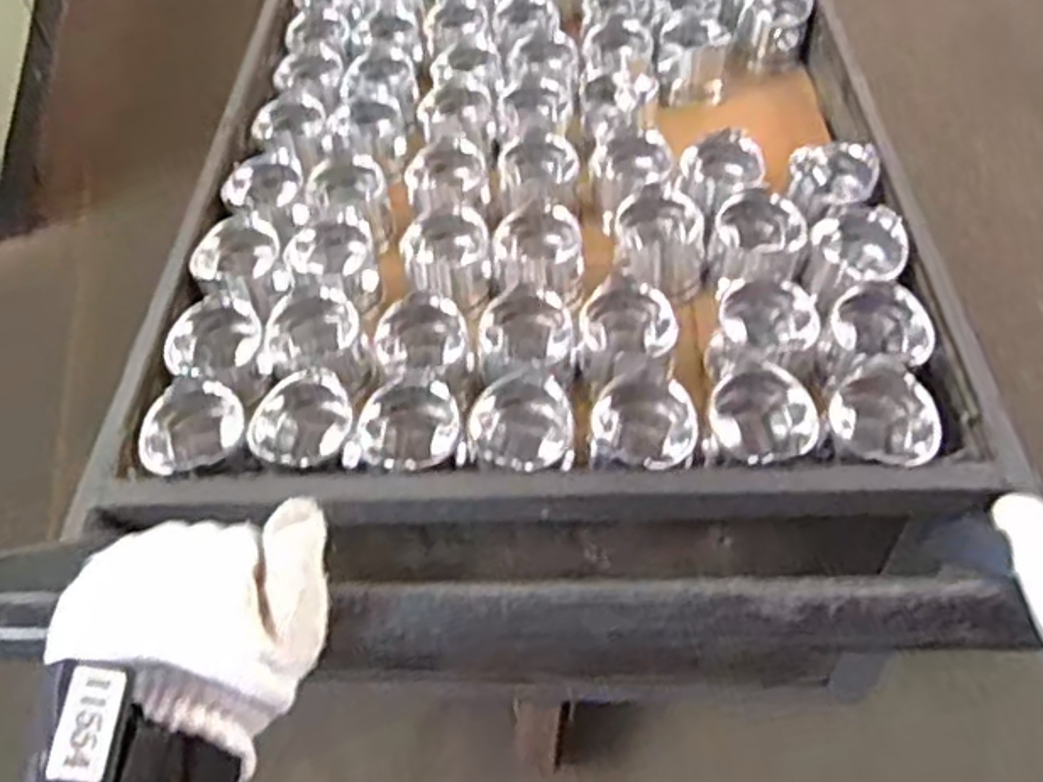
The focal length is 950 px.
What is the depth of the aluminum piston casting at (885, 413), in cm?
80.7
